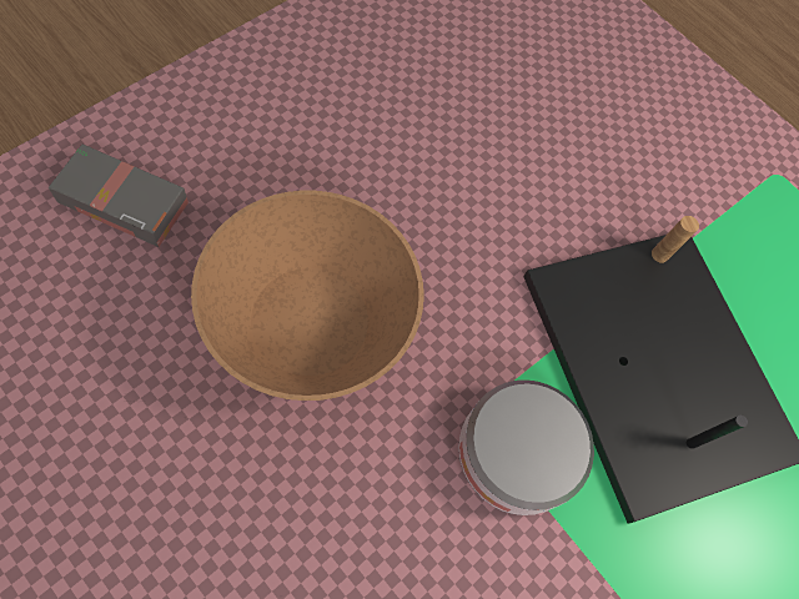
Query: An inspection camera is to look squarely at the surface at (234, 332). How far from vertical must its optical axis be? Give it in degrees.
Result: 57°
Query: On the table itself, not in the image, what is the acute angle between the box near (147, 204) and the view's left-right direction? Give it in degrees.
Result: 23°
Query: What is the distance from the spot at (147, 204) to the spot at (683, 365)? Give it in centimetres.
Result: 40.5 cm
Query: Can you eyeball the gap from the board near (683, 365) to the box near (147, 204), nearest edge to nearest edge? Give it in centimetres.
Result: 26.1 cm
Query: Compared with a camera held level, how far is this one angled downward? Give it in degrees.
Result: 65°
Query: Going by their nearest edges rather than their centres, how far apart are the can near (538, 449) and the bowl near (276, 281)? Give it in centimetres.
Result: 6.2 cm
